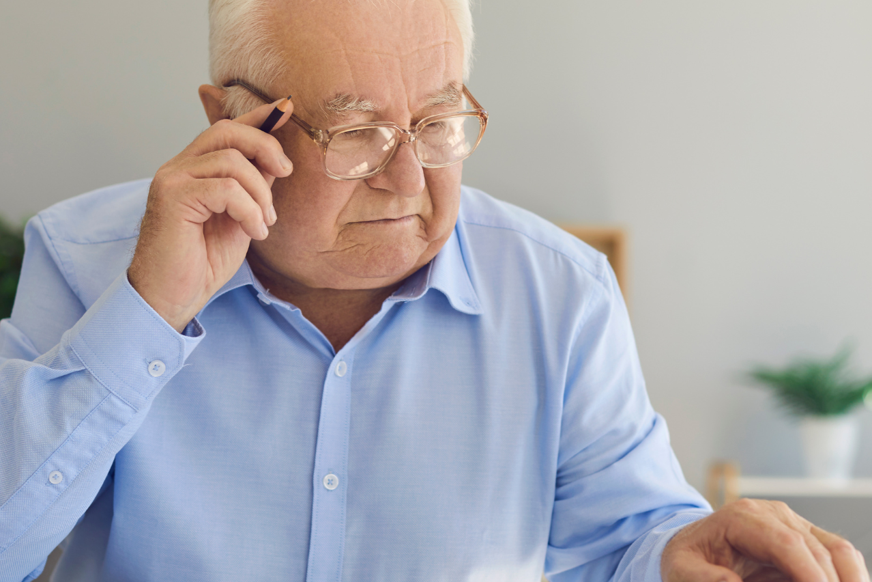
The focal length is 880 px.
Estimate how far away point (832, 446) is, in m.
2.934
